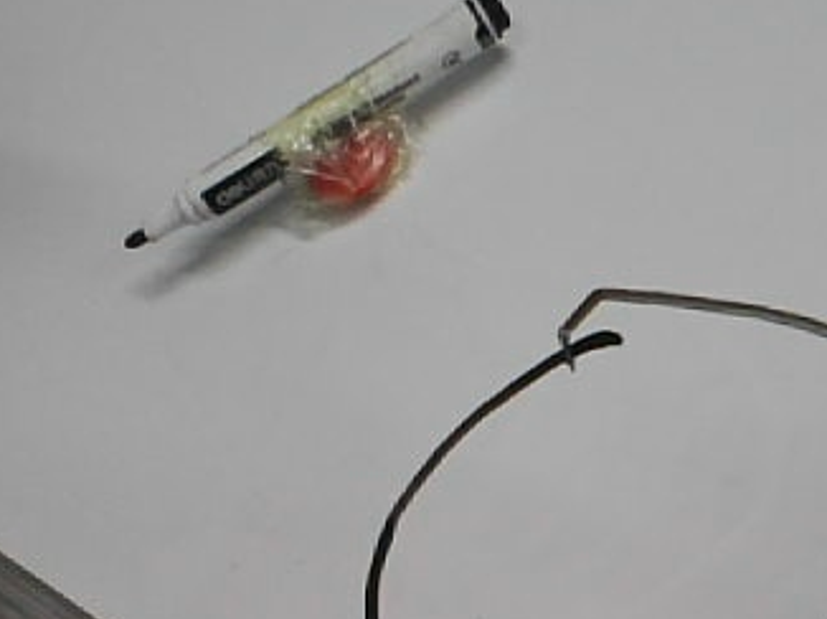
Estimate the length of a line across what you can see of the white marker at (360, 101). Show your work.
Real size: about 13.2 cm
Opposite edges: (153, 240), (503, 6)
Size in the image = sqrt((503 - 153)^2 + (240 - 6)^2) = 421 px
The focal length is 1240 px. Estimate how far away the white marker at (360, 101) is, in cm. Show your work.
Distance from the camera = focal length * real size / size in the image = 1240 * 13.2 / 421 = 38.9 cm
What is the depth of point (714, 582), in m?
0.298
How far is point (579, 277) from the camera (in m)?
0.346
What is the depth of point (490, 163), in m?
0.374
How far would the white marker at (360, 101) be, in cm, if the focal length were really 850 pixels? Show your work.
Distance from the camera = focal length * real size / size in the image = 850 * 13.2 / 421 = 26.7 cm
